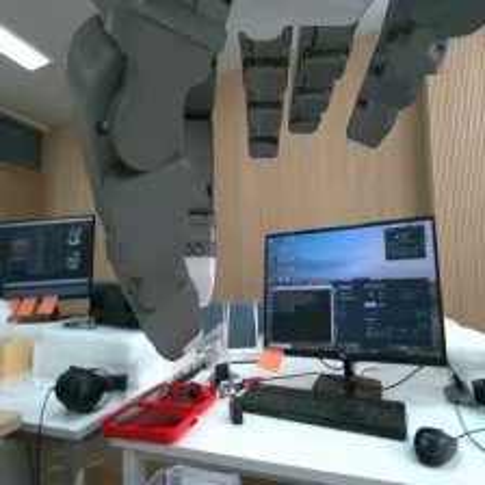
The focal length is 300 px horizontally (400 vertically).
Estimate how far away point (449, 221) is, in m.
2.15
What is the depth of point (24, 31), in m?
2.79
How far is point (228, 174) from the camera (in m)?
3.08
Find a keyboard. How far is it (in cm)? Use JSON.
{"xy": [379, 418], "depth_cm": 70.1}
